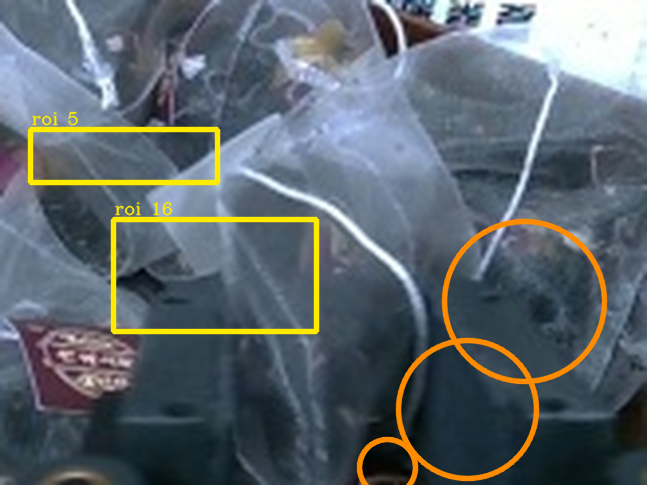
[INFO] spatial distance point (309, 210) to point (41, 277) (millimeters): 52
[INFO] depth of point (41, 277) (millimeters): 121
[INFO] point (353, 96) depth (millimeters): 110
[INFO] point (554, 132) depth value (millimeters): 124
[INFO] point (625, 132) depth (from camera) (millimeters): 126
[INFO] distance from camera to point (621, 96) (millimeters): 129
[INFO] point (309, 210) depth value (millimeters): 88
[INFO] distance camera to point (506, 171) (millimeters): 120
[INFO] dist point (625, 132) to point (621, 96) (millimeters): 6
